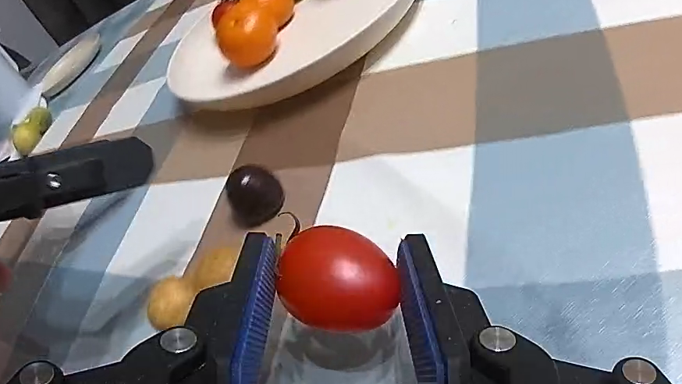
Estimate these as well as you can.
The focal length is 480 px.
Could you tell me the width of the dark round fruit at pixel <253, 190> in inches? Reply in plain English.
I'd say 1.0 inches.
How far does the red tomato at pixel <335, 282> lie from the point of view of this shot in inches? Reply in plain English.
Its depth is about 4.5 inches.
distance from camera to the cream plate at pixel <79, 56> in inches? Reply in plain English.
Close to 37.5 inches.
Need depth of the dark round fruit at pixel <253, 190> from the camera. Answer in inches. Reply in plain English.
Around 8.2 inches.
